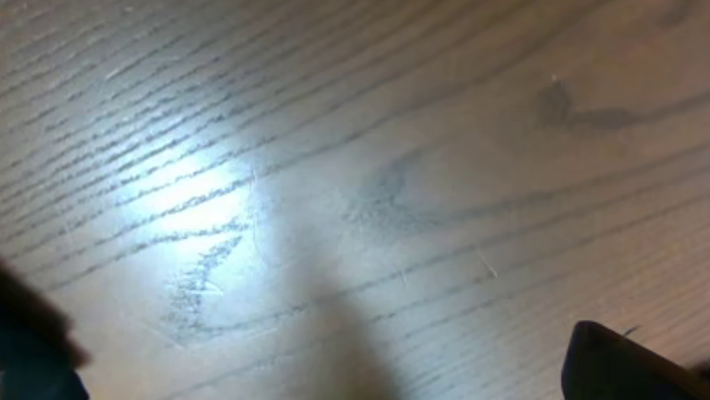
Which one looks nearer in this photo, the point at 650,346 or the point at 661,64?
the point at 661,64

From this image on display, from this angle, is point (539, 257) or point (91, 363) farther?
point (539, 257)

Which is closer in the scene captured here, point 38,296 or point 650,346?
point 38,296

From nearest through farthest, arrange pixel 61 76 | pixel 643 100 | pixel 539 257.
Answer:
1. pixel 61 76
2. pixel 643 100
3. pixel 539 257

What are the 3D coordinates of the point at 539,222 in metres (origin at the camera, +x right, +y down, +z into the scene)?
(0.076, 0.009, 0.255)

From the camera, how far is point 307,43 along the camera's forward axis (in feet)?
0.62

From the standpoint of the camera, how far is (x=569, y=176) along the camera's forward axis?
0.25 m

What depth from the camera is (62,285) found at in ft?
0.70

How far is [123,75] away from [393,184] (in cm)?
10.9

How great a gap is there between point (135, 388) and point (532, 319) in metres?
0.18

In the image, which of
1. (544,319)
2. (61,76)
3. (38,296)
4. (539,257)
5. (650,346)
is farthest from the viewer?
(650,346)

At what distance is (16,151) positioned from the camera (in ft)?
0.59

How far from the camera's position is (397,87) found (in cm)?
20.6

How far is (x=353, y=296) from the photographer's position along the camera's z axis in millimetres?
252

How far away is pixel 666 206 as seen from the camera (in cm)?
26.8

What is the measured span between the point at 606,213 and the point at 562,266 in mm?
30

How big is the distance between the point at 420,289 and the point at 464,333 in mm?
38

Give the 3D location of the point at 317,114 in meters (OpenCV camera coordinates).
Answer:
(-0.014, -0.031, 0.203)

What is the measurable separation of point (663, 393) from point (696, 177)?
21.5cm

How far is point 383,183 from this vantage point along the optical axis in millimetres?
226

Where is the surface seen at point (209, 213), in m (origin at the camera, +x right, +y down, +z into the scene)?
(-0.055, 0.005, 0.213)

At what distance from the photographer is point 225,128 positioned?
19.7cm

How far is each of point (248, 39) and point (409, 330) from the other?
153 mm
